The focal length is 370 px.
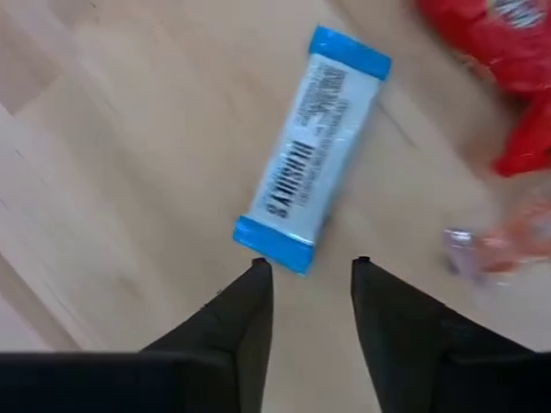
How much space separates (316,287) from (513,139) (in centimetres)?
9.4

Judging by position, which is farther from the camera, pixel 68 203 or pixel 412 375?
pixel 68 203

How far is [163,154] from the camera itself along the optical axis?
0.523 feet

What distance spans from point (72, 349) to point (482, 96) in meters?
0.205

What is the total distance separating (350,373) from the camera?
15.6cm

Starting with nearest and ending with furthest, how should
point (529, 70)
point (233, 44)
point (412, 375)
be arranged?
point (412, 375) < point (529, 70) < point (233, 44)

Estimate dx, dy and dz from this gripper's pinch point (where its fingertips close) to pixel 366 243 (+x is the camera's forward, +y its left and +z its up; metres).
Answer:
(0.046, -0.027, 0.005)

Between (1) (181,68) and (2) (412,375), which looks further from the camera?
(1) (181,68)

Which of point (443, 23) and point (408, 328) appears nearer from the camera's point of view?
point (408, 328)

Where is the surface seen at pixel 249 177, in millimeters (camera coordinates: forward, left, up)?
(158, 11, 12)

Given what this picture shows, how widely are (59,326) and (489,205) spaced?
0.627ft

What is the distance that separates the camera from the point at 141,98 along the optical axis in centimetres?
16.0

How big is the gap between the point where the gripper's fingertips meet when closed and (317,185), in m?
0.048

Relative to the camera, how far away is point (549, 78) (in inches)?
5.13

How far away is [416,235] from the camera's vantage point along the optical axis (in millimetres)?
154

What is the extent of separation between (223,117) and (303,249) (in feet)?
0.213

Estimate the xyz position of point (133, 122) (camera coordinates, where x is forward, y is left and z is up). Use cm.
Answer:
(16.0, 6.1, 3.6)

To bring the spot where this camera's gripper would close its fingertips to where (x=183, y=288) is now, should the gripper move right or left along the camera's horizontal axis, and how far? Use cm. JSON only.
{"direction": "left", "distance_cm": 5.1}

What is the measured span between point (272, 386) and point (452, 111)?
13.8 cm

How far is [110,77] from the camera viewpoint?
0.160 m

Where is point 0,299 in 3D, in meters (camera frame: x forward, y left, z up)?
(0.163, 0.121, -0.041)

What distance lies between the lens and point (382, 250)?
0.155m

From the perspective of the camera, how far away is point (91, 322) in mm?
161

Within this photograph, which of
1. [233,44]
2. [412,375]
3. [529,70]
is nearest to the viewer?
[412,375]

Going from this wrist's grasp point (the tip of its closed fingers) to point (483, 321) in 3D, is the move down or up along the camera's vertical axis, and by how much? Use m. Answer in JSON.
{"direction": "down", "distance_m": 0.028}

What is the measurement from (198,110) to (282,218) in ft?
0.193

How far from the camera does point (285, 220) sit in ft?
0.488
